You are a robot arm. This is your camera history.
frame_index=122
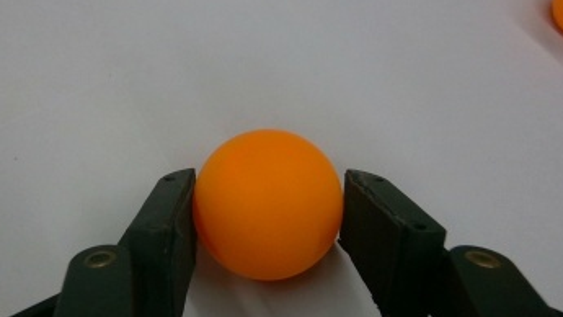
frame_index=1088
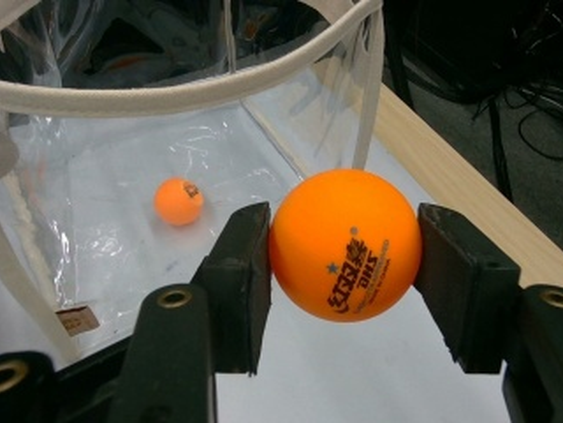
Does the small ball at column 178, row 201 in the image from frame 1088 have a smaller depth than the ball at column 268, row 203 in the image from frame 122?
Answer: No.
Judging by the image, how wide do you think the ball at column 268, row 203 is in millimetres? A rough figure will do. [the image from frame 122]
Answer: 37
